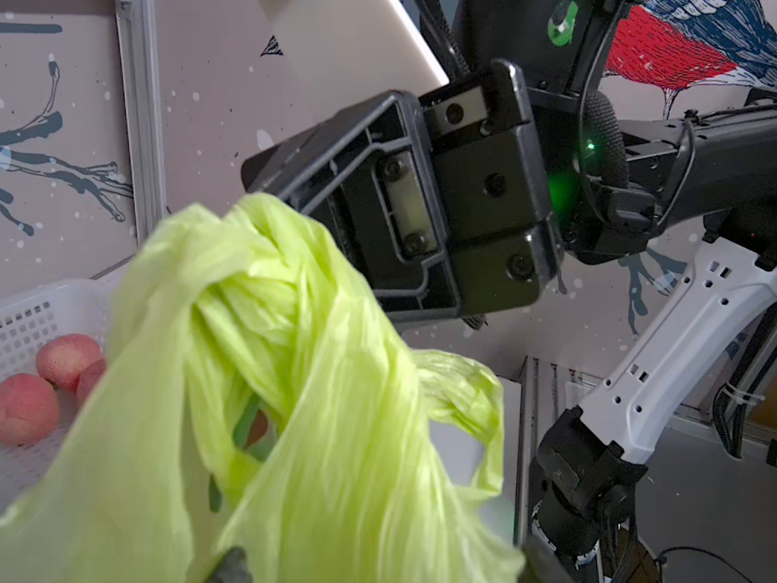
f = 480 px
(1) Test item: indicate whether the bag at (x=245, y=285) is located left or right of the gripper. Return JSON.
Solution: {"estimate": "left"}
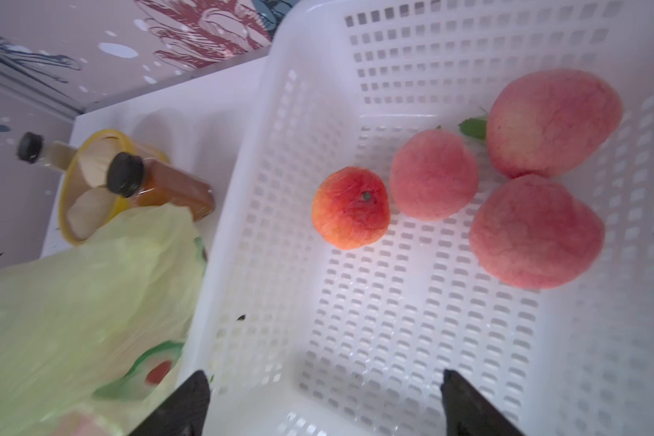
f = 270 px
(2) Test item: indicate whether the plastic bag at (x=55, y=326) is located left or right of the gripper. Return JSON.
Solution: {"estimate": "left"}
